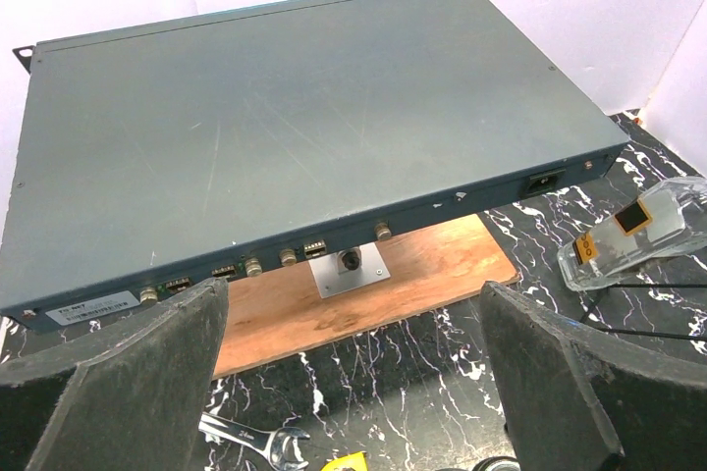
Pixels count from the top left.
Input: If we only count the gripper's forward direction, how far is the bottle at (x=679, y=218) from the fingertips?
A) 16.5 centimeters B) 24.4 centimeters
Output: A
Input: How far are you from the grey box at (x=240, y=132)? Measure from the fingertips.
A) 4.7 centimeters B) 21.6 centimeters C) 10.1 centimeters D) 46.2 centimeters
Output: B
Input: how far ahead along the gripper direction is the wrench at (x=269, y=444)
A) 4.2 centimeters B) 6.0 centimeters
Output: A
